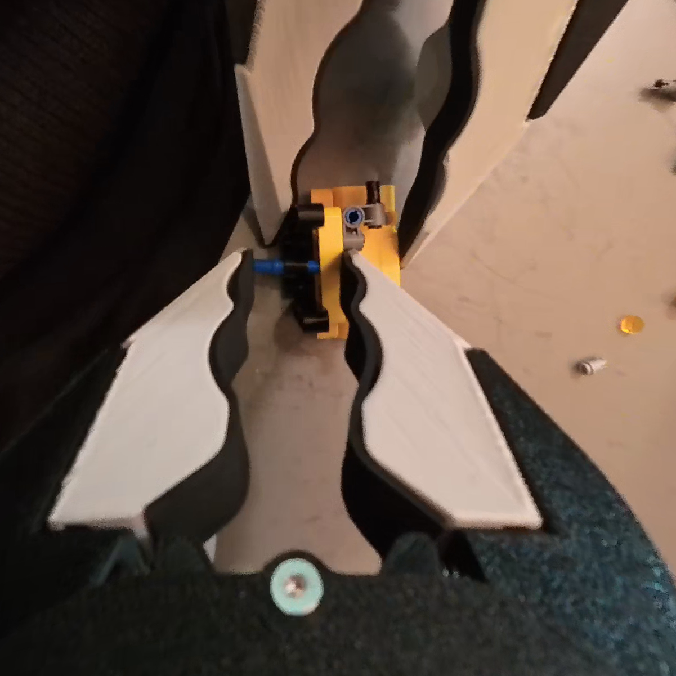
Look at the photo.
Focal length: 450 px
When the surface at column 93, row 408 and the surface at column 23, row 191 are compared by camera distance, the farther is the surface at column 23, row 191.
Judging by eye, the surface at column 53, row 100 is 5.4 in from the camera.
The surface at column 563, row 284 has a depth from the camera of 7.6 in.
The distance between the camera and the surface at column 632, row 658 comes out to 2.2 in.
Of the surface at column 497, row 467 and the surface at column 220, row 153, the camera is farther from the surface at column 220, row 153.
